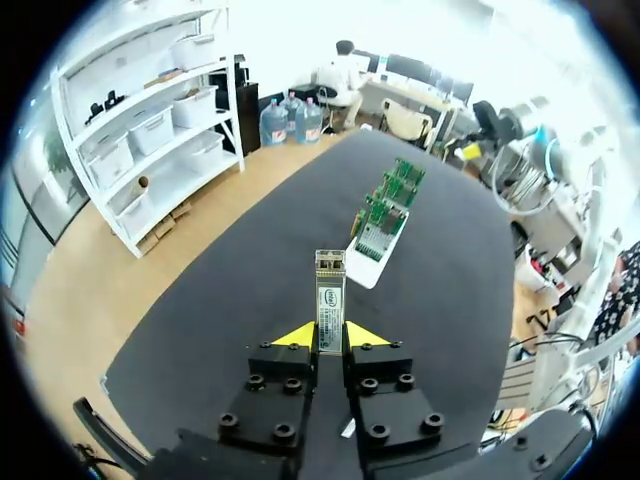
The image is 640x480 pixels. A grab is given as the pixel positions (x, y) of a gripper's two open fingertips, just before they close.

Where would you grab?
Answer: [[353, 206], [406, 233]]

